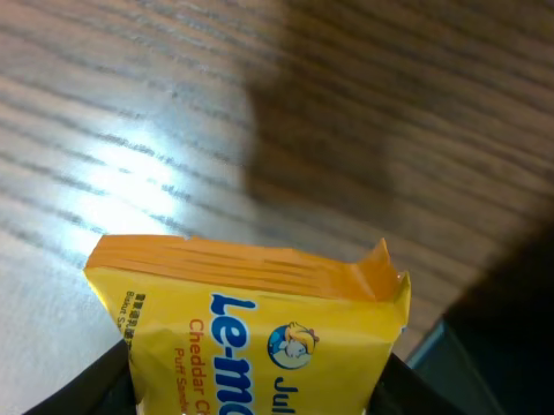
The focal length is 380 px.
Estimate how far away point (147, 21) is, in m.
0.109
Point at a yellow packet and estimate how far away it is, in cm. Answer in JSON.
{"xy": [262, 327], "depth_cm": 6.5}
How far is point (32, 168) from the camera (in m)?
0.132
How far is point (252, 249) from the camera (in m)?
0.080
